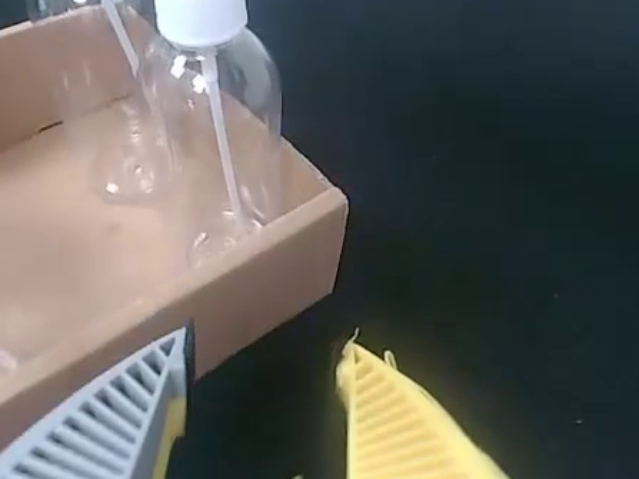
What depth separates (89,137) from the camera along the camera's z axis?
0.26 m

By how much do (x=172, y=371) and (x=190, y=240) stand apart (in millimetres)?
157

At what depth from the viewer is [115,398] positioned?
3.91 inches

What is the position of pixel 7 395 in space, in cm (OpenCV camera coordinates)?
(-7.8, 3.9, 15.9)

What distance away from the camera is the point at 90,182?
11.12 inches

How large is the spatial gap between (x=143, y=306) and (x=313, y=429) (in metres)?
0.08

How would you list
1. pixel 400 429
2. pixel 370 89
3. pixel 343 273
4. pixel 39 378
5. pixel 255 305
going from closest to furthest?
pixel 400 429 < pixel 39 378 < pixel 255 305 < pixel 343 273 < pixel 370 89

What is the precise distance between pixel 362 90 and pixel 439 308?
13.9 centimetres

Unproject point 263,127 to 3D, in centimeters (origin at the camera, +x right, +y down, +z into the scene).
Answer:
(-1.7, -3.5, 20.3)

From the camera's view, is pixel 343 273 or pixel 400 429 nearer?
pixel 400 429

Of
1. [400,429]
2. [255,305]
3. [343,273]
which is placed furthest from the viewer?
[343,273]

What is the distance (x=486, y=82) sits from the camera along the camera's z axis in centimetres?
36.1

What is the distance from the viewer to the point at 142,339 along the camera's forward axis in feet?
0.59

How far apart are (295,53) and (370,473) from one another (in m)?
0.31

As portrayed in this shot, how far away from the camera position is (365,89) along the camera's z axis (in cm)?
35.2

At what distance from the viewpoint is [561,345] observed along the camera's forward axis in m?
0.26

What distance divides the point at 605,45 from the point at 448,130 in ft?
0.42

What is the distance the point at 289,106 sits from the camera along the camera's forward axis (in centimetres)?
33.8

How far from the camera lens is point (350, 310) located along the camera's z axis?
260mm

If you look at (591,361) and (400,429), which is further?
(591,361)

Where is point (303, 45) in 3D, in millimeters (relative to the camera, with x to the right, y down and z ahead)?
(-9, -112, 375)

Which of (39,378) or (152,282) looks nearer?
(39,378)

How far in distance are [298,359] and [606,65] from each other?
25.6 centimetres
